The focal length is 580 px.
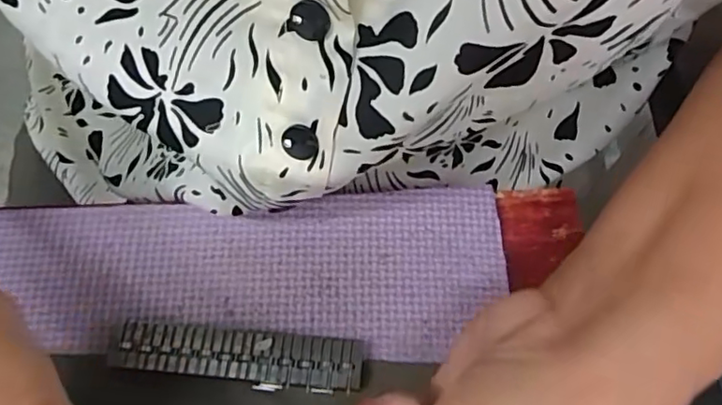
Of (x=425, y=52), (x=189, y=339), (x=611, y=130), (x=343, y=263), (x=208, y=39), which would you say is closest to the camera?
(x=425, y=52)

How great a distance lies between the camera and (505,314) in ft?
0.566

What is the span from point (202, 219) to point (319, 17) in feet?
0.410

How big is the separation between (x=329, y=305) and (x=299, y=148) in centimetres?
8.4

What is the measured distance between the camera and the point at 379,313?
0.250m

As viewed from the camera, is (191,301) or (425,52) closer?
(425,52)

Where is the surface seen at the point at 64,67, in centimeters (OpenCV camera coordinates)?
(-10.4, -4.7, 20.5)

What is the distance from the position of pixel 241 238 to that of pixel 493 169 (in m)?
0.136

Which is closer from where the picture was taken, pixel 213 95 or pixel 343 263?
pixel 213 95

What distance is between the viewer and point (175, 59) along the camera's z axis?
0.195 metres

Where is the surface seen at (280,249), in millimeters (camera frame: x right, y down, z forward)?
(-35, 21, 258)

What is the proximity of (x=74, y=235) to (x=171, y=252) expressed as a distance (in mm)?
43

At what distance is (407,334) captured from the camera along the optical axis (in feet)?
0.814

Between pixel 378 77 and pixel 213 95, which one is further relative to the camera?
pixel 213 95

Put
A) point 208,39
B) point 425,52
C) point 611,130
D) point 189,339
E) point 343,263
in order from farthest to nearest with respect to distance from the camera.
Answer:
point 611,130
point 343,263
point 189,339
point 208,39
point 425,52

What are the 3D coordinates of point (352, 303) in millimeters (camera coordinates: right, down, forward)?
(-3, 43, 251)

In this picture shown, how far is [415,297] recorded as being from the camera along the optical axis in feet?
0.831

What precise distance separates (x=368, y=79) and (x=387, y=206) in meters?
0.098

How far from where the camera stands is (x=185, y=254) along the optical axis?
25.6 cm

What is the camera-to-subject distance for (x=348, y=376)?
23.0 centimetres

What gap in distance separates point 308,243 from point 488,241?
8.1 centimetres

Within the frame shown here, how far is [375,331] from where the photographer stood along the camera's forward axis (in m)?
0.247

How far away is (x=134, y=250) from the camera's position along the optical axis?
0.257 meters
